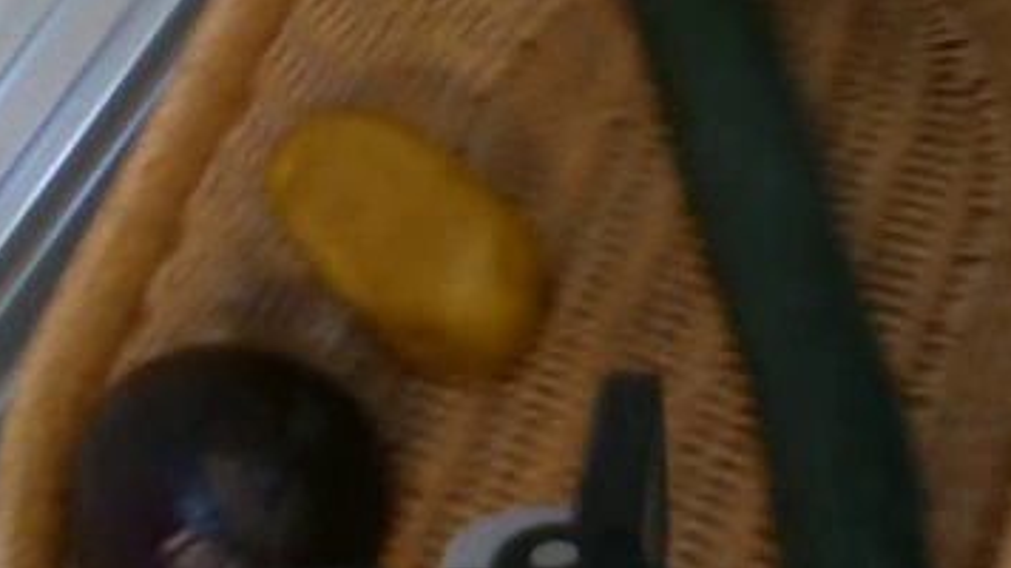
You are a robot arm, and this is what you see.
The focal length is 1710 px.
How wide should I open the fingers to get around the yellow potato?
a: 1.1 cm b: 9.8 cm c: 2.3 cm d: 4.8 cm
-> d: 4.8 cm
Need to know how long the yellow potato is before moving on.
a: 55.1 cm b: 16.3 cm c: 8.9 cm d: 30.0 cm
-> c: 8.9 cm
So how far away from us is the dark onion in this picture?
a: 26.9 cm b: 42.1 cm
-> b: 42.1 cm
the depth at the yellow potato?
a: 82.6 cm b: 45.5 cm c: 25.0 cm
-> b: 45.5 cm
